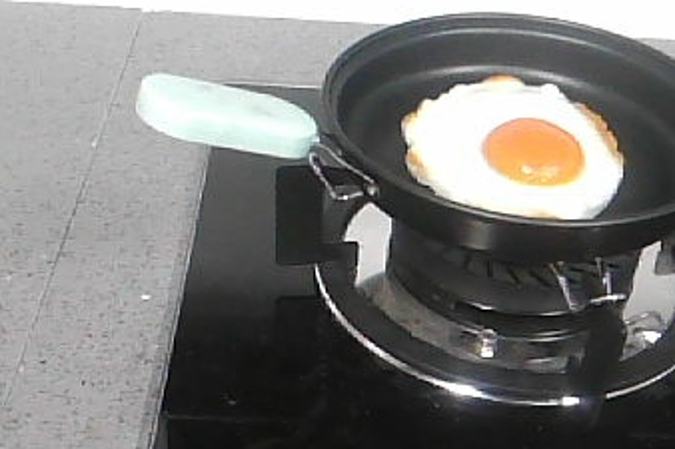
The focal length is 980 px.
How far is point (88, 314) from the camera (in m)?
0.43
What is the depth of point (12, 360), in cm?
40.8
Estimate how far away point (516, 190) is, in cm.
37.9
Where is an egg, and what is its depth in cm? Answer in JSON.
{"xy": [502, 144], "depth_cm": 39.6}
